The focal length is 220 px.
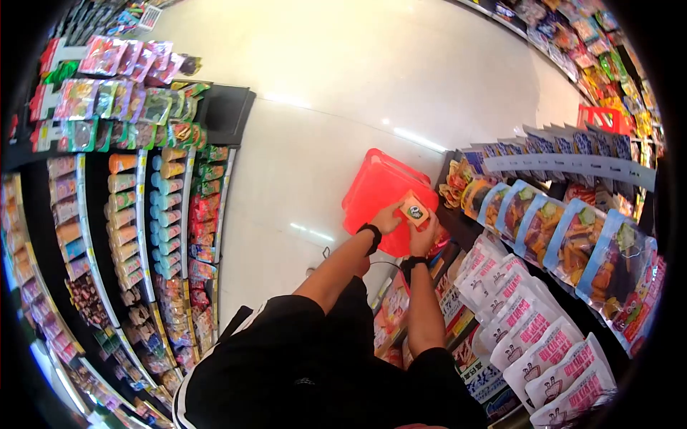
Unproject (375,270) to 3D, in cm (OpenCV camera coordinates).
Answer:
(26.4, 43.4, 142.0)

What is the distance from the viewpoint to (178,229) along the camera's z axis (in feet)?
3.385

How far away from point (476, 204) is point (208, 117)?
150.7 cm

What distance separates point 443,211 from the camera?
36.85 inches

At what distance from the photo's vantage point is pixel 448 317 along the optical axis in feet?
2.145

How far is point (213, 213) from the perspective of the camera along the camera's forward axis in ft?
4.269

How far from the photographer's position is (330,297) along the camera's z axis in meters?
0.353

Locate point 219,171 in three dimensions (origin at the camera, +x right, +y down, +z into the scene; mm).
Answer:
(-733, -216, 1229)

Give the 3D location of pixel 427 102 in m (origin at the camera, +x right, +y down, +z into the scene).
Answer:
(0.736, -0.844, 1.539)

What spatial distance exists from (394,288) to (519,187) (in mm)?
959

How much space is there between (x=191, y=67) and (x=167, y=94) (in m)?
0.158

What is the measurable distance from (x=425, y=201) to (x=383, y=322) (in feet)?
2.583

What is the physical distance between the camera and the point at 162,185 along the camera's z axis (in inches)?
34.24

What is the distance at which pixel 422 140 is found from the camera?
159.7 cm

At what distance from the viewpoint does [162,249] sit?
0.949 m

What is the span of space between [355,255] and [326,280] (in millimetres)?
103

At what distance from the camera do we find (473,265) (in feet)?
1.349
